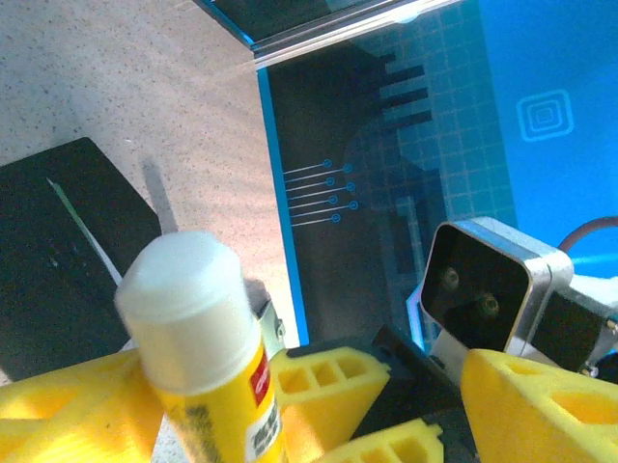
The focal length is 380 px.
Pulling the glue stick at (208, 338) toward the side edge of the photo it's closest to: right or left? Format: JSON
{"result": "left"}
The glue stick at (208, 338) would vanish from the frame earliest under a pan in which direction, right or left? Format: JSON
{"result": "right"}
